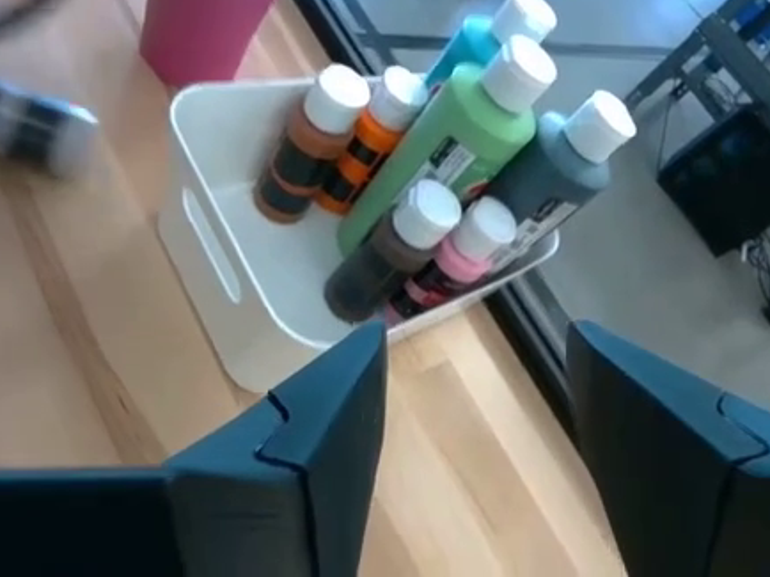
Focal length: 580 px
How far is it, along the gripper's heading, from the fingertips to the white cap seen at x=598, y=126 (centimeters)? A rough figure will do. Close to 18 centimeters.
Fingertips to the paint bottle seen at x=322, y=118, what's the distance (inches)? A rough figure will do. About 8 inches.
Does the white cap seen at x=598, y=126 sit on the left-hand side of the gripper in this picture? Nope.
